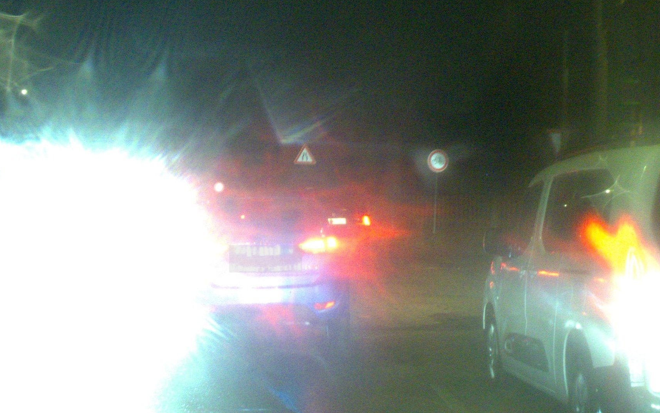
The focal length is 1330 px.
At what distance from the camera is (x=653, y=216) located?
6.45 m

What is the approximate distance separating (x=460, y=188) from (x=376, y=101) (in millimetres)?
7618

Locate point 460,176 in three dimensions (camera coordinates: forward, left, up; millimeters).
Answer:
(36047, -3546, 810)

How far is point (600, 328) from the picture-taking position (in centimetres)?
704

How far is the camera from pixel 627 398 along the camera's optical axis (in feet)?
20.7

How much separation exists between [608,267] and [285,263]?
20.6 feet

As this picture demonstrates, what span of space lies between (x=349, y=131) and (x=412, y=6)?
47.2 ft

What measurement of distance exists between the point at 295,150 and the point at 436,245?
14.4 m

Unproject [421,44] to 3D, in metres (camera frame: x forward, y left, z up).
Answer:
(35.87, -2.47, 4.35)

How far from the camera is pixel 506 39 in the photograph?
117 feet

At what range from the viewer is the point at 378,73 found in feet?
116

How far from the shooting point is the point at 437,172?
3604 centimetres

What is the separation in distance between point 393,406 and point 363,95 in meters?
32.6

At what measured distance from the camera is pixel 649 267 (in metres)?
6.30

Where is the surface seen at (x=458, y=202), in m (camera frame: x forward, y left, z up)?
(36.20, -3.51, 0.12)

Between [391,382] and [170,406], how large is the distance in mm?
2066

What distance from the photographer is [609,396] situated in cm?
622

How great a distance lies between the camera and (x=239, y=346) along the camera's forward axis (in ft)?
40.7

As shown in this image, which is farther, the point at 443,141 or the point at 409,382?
the point at 443,141

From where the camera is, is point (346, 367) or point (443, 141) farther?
point (443, 141)

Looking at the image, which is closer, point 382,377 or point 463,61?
point 382,377
